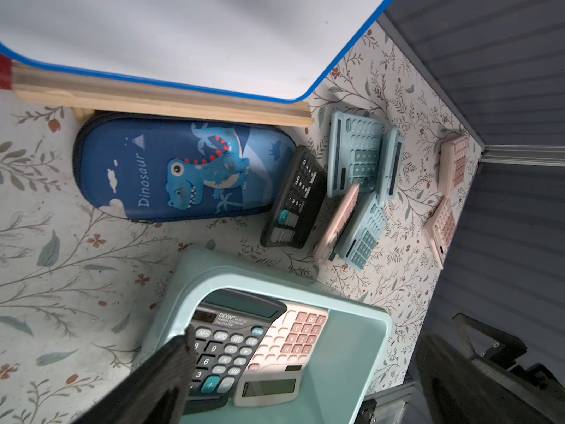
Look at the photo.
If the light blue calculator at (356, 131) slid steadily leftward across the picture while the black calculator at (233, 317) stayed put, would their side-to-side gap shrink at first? Yes
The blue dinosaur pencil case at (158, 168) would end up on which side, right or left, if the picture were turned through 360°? Left
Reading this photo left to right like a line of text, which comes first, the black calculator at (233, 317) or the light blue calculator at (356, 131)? The black calculator
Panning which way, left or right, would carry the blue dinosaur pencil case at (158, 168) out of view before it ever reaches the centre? Right
